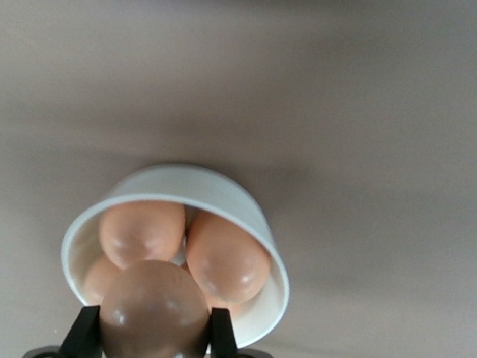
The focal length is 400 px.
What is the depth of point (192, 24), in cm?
17.2
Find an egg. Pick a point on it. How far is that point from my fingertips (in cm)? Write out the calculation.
Where the fingertips would meet: pixel (157, 329), depth ≈ 16.4 cm
Egg: pixel (143, 230), depth ≈ 18.0 cm
Forward = object depth - fingertip depth = 18.0 - 16.4 = 1.6 cm
Right of the fingertips ≈ -0.7 cm
Down from the fingertips ≈ -4.0 cm
Straight-line distance = √(forward² + right² + down²) = √(1.6² + (-0.7)² + (-4.0)²) = 4.4 cm
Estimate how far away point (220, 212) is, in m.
0.179
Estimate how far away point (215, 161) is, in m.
0.209
